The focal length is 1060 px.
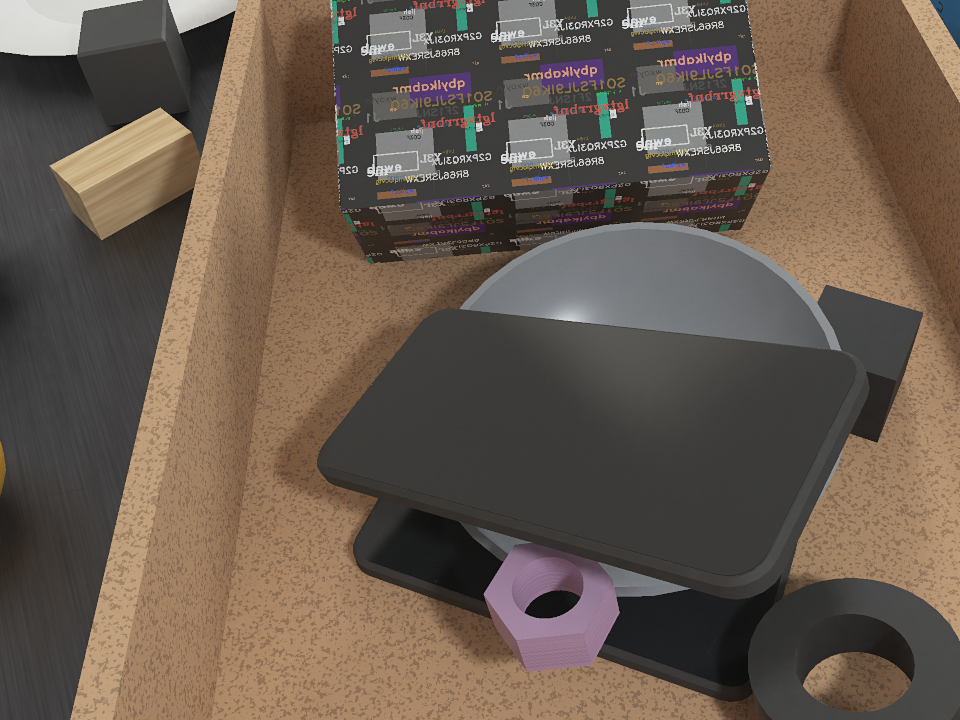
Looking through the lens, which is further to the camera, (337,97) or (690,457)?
(337,97)

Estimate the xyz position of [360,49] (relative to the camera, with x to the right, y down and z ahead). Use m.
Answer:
(-0.048, -0.124, 0.423)

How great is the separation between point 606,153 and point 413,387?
0.420 ft

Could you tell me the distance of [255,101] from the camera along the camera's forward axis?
0.465m

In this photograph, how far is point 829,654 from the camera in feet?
1.048

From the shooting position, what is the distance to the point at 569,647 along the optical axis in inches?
11.43

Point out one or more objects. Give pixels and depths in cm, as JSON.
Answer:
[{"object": "block", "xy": [134, 60], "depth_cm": 54.1}, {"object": "box", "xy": [541, 120], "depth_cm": 41.0}]

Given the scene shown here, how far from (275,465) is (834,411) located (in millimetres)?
218

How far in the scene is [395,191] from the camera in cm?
40.8

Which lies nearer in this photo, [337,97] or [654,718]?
[654,718]

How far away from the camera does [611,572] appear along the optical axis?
13.14 inches

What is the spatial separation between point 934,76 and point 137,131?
35.8 cm

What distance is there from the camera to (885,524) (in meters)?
0.360

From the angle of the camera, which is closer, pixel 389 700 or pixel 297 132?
pixel 389 700

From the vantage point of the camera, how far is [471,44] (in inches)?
16.54

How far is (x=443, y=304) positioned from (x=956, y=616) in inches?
8.99

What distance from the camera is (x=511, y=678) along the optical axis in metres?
0.336

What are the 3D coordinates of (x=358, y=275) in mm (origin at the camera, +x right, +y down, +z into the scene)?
(-54, -37, 467)
